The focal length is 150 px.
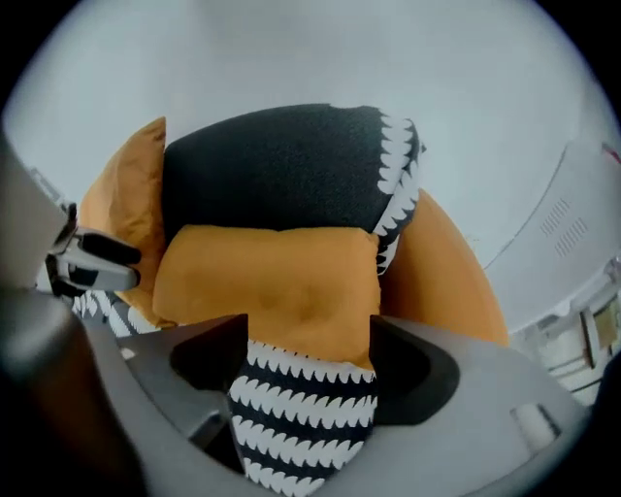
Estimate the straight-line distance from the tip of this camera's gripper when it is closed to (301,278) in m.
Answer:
0.045

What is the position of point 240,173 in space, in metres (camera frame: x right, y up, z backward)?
(-0.113, 0.119, -0.211)

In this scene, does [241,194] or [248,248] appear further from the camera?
[241,194]

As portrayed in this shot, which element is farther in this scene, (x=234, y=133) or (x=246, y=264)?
(x=234, y=133)

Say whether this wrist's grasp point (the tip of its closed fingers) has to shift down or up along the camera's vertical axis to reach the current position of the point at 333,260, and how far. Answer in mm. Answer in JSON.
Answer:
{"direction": "up", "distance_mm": 38}

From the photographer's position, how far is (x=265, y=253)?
0.527 ft

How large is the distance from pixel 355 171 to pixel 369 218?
0.236 ft

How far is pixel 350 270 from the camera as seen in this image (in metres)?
0.147

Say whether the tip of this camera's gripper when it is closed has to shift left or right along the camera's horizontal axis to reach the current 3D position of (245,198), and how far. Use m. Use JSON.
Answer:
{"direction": "left", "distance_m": 0.101}

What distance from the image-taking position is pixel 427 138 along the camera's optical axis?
0.577 ft

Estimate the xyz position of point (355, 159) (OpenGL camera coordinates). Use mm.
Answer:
(62, 117, -176)

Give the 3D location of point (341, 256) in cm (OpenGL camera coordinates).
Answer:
(3.3, -1.1, -15.2)

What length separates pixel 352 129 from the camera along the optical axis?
0.160 meters

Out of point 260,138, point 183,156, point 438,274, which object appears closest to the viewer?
point 438,274

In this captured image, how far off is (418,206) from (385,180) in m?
0.062

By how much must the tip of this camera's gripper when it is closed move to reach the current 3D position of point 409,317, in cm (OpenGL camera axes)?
(11.9, -2.7, -2.9)

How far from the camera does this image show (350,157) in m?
0.176

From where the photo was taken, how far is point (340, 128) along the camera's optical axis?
0.163 meters

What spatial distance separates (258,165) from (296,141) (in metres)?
0.068

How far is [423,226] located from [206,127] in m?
0.416

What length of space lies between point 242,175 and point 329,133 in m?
0.148

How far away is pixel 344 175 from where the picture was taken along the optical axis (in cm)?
18.8

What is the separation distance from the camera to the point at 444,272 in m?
0.122

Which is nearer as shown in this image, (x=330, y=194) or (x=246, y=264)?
(x=246, y=264)

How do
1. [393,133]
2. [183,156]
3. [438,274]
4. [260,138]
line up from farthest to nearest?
[183,156] > [260,138] > [393,133] > [438,274]

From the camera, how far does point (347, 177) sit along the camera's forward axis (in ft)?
0.618

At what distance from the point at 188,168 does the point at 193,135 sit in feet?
0.236
